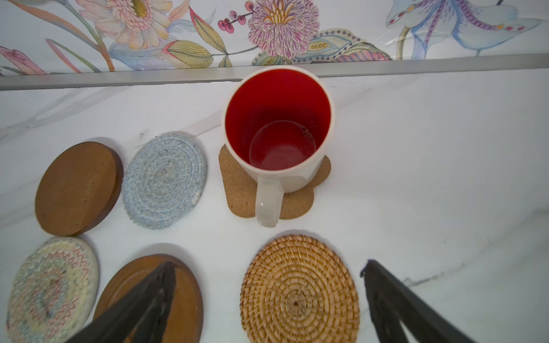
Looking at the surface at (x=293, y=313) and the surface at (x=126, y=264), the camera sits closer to the surface at (x=293, y=313).
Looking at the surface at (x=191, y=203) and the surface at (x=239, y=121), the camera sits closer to the surface at (x=239, y=121).
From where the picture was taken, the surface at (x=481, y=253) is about 172 millimetres away.
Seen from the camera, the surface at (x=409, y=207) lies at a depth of 190 millimetres.
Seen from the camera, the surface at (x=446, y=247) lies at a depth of 176 millimetres.
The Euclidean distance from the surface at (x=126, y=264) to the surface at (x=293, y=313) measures 172 millimetres.
